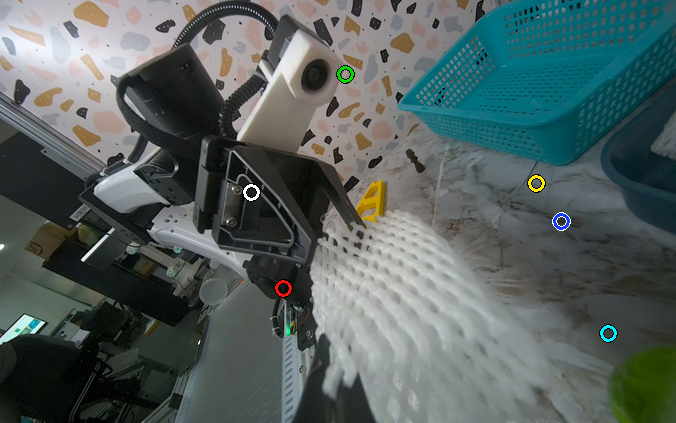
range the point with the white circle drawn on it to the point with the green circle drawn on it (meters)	0.586
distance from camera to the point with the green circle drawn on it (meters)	0.626
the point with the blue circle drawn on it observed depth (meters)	0.269
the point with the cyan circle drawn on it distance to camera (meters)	0.197
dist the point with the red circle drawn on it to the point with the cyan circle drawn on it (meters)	0.403
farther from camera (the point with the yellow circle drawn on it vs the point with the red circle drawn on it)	point with the red circle drawn on it
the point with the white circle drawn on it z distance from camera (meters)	0.146
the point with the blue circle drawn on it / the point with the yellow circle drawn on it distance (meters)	0.066
